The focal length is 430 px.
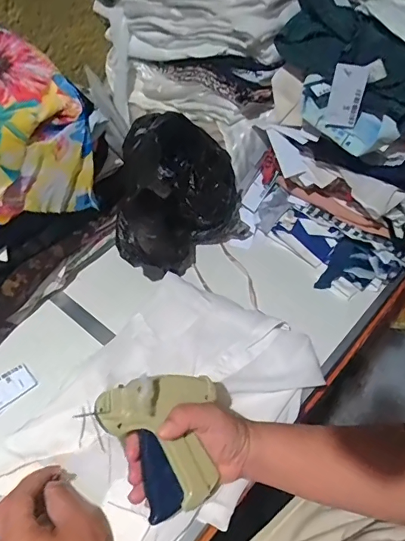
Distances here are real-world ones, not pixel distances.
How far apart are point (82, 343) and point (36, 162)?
227 mm

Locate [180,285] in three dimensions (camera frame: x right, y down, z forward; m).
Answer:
(-0.030, 0.021, 0.594)

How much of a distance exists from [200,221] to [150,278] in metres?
0.111

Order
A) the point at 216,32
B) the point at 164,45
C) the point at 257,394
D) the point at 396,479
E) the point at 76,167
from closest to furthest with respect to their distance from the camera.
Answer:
the point at 396,479 → the point at 257,394 → the point at 76,167 → the point at 216,32 → the point at 164,45

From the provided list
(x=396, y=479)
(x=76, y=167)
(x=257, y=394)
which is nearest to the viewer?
(x=396, y=479)

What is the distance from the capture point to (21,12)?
0.662 meters

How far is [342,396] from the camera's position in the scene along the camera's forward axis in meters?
1.183

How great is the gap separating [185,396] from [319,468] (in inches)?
5.78

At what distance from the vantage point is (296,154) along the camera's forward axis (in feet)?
1.992

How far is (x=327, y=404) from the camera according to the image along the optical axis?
1166 millimetres

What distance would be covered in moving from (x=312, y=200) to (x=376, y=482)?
15.58 inches

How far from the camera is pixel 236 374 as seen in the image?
49.2cm

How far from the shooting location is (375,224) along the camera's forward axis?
58.9cm

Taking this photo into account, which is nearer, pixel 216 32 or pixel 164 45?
pixel 216 32

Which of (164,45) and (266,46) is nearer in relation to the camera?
(266,46)

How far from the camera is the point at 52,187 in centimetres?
53.9

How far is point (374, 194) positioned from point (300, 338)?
8.63 inches

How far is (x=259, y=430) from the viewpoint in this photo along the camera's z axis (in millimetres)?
415

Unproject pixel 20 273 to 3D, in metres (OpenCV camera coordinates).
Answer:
(-0.232, 0.005, 0.565)

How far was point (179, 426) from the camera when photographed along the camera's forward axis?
374 mm

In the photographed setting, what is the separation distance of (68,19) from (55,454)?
2.126 ft

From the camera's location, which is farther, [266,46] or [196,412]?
[266,46]

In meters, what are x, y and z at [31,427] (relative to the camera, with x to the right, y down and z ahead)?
(-0.186, 0.172, 0.471)
